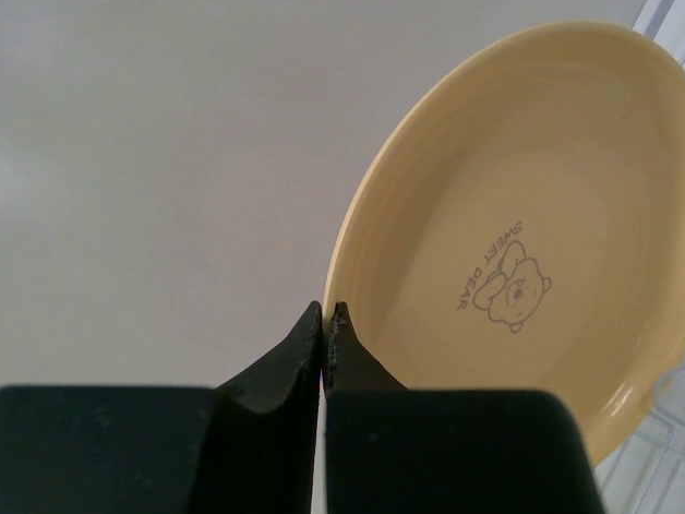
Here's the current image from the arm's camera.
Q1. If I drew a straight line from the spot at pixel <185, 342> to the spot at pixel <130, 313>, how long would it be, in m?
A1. I'd say 0.043 m.

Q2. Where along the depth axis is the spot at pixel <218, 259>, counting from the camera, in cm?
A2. I'd estimate 31.1 cm.

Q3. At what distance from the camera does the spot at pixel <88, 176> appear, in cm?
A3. 27.2 cm, roughly.

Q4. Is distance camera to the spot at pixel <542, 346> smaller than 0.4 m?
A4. yes

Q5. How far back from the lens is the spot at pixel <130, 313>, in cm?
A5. The camera is 29.3 cm from the spot at pixel <130, 313>.

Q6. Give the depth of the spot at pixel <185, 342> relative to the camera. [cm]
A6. Close to 31.0 cm.

